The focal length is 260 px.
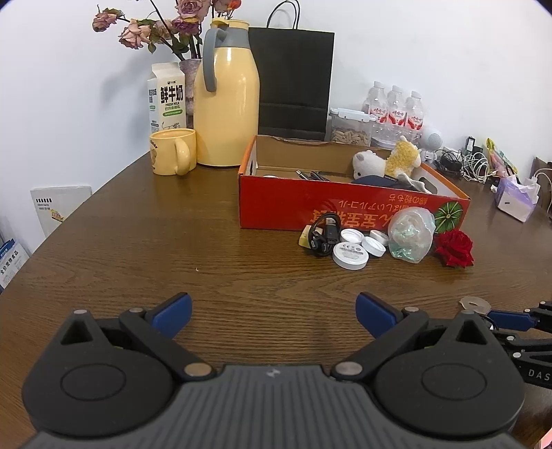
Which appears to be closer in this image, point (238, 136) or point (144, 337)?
point (144, 337)

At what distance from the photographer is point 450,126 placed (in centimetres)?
68.3

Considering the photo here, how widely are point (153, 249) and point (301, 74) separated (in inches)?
20.50

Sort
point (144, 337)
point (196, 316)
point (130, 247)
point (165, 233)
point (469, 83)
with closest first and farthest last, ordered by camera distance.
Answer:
point (144, 337)
point (196, 316)
point (130, 247)
point (165, 233)
point (469, 83)

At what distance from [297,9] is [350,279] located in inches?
28.25

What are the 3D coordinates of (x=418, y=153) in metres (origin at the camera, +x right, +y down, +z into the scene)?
(0.269, -0.144, 0.413)

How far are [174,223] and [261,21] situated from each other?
2.036 feet

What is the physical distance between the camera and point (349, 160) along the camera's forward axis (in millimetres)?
498

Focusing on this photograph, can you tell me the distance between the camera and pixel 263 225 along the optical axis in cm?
31.9

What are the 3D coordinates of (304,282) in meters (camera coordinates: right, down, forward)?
(0.030, 0.051, 0.249)

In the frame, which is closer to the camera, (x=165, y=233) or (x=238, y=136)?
(x=165, y=233)

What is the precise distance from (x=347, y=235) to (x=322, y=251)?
5.0 cm

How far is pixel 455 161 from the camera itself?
66.3 cm

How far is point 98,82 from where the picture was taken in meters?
0.602

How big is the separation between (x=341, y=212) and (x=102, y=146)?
0.844 m

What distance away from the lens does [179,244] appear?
0.288 m

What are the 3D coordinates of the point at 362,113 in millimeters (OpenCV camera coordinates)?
(243, -323, 631)

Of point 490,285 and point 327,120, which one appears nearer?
point 490,285

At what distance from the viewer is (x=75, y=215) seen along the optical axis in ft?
1.077

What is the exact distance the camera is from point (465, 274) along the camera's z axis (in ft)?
0.865

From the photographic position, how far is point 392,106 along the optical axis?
2.104 feet

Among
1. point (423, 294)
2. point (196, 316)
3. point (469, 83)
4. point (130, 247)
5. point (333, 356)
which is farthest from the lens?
point (469, 83)

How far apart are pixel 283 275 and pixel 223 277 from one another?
0.059 meters
